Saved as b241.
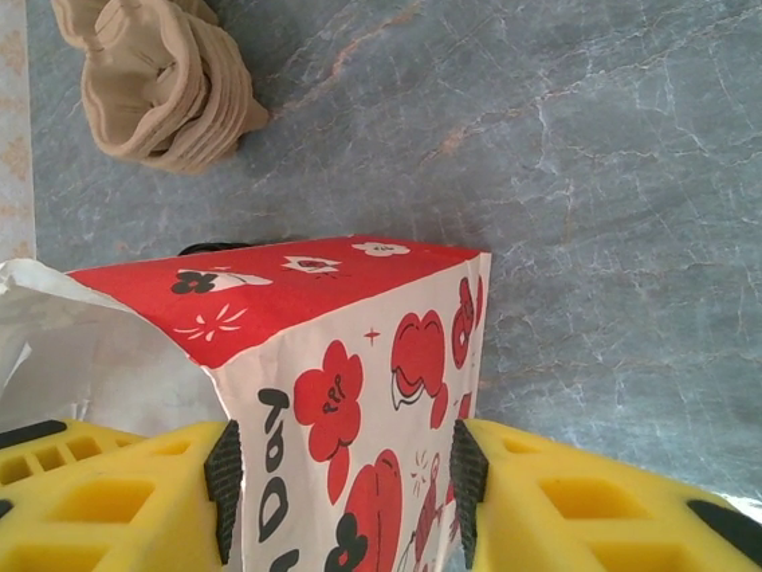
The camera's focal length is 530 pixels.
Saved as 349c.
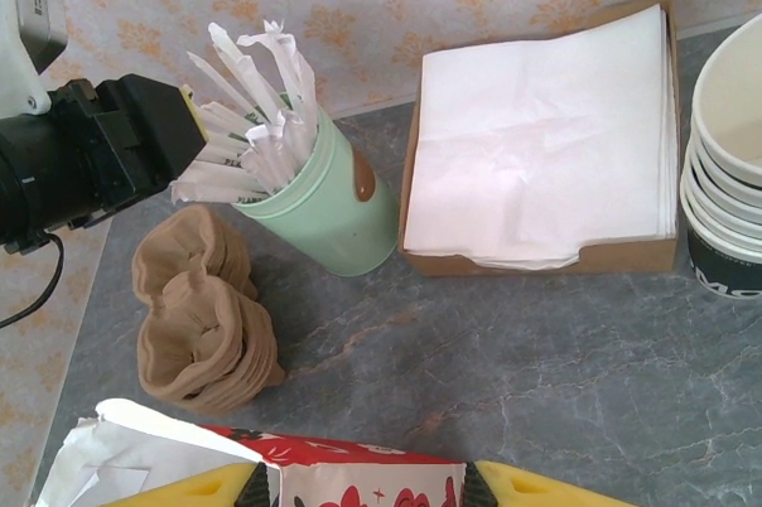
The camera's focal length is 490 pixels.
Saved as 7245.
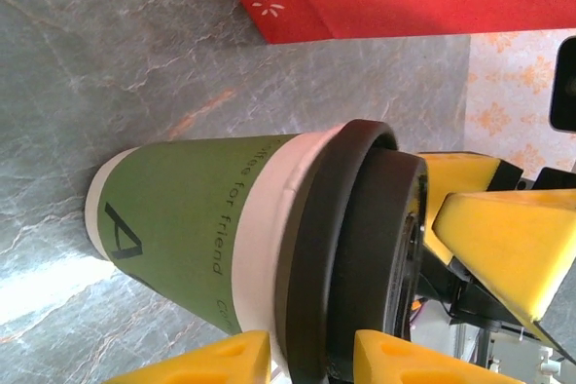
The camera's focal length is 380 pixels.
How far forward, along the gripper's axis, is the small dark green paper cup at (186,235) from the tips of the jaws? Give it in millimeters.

30 millimeters

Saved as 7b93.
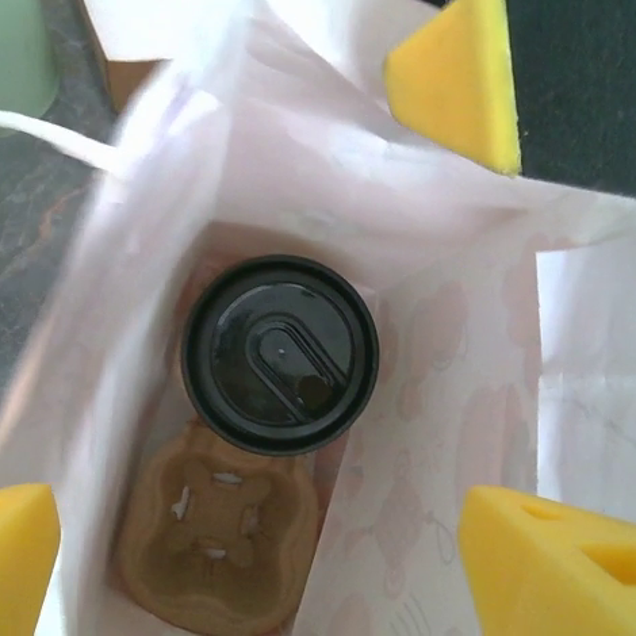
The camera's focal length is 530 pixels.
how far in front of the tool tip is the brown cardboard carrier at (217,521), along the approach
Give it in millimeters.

163 millimeters

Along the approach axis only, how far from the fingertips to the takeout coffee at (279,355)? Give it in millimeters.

125 millimeters

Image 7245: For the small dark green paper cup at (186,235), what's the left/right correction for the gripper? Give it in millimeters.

left: 38 millimeters

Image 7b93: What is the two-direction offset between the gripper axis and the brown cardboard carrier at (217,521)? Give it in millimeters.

left: 24 millimeters / down: 180 millimeters

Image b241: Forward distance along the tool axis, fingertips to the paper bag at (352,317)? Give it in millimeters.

78 millimeters

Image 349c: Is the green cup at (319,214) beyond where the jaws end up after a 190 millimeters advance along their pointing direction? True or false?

true

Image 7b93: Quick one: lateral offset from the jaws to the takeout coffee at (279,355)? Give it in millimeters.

right: 9 millimeters

